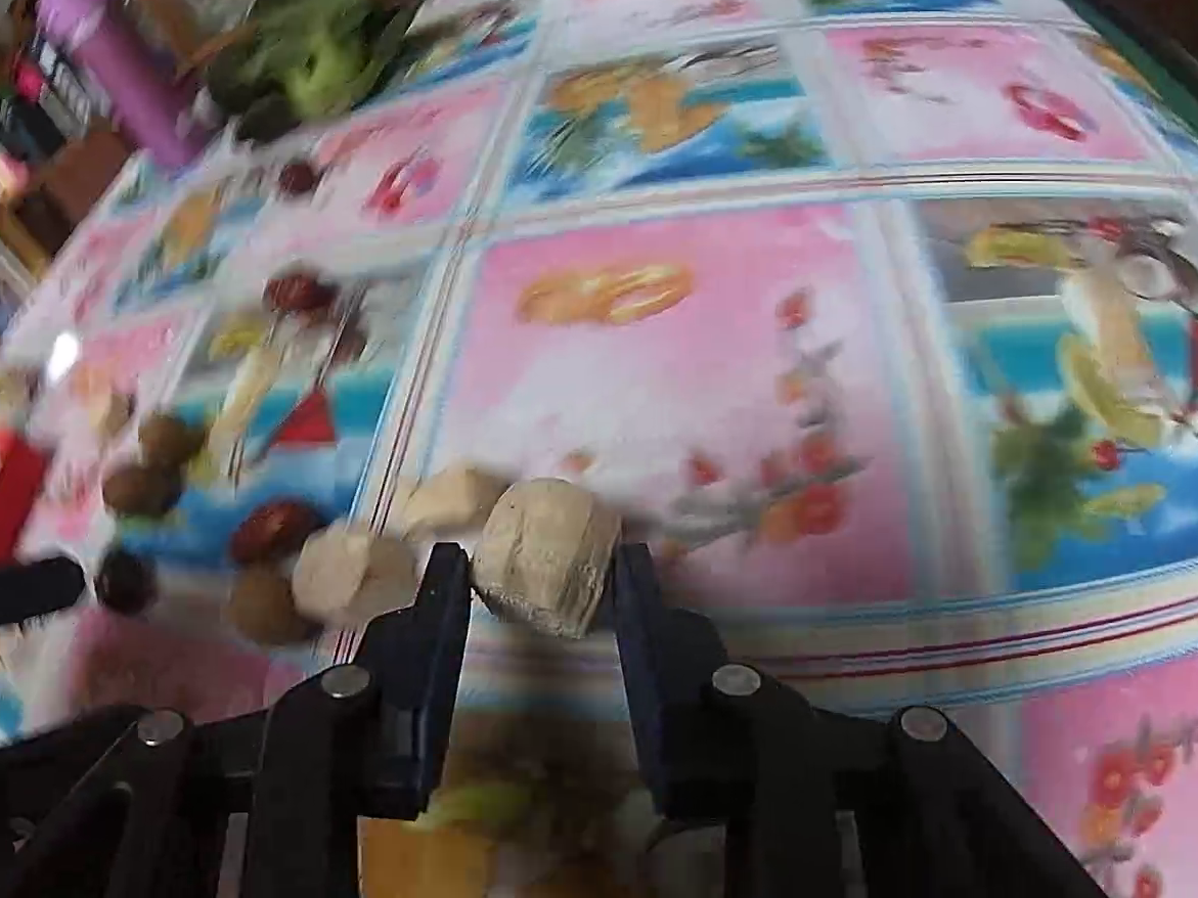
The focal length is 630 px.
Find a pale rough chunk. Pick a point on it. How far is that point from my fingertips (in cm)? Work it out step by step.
Where the fingertips would meet: at (545, 571), depth ≈ 12.9 cm
Pale rough chunk: at (549, 535), depth ≈ 11.7 cm
Forward = object depth - fingertip depth = 11.7 - 12.9 = -1.2 cm
Right of the fingertips ≈ 0.1 cm
Down from the fingertips ≈ -1.1 cm
Straight-line distance = sqrt(forward^2 + right^2 + down^2) = sqrt((-1.2)^2 + 0.1^2 + (-1.1)^2) = 1.6 cm
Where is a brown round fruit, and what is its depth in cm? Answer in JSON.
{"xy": [169, 442], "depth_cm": 20.3}
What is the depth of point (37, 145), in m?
1.21
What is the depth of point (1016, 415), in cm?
12.1
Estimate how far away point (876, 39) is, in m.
0.24
